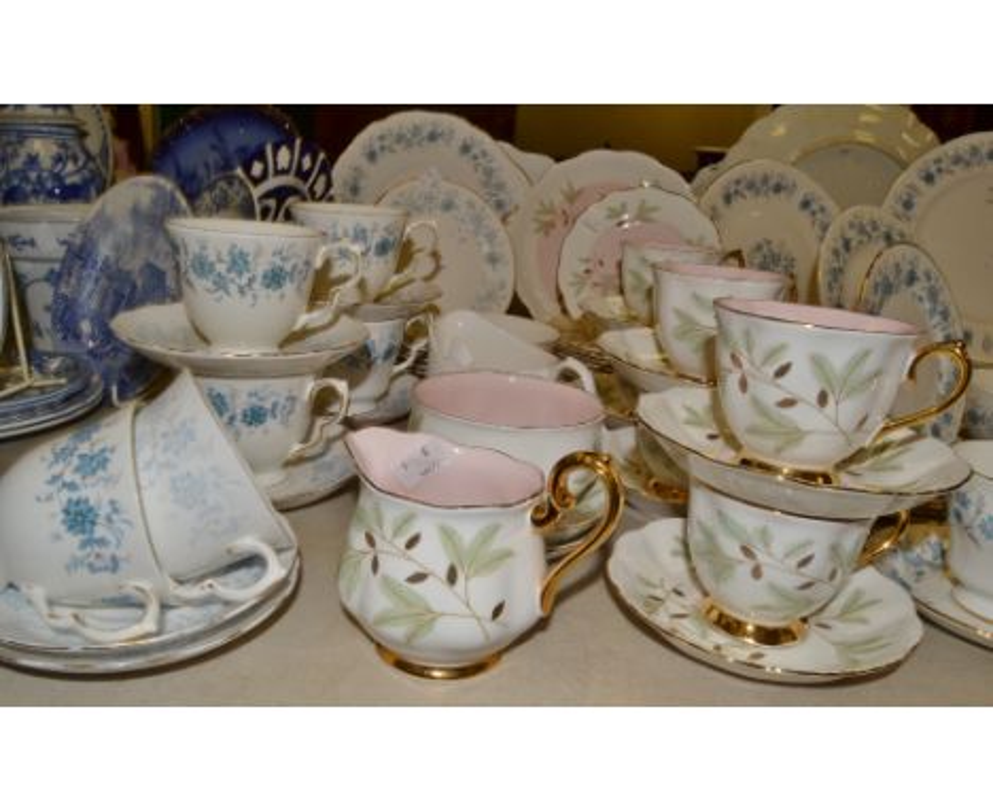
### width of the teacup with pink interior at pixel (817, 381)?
about 72 mm

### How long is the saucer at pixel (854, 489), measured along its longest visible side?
about 148 mm

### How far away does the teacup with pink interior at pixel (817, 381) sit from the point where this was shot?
about 610 mm

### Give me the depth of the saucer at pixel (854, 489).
about 596 mm

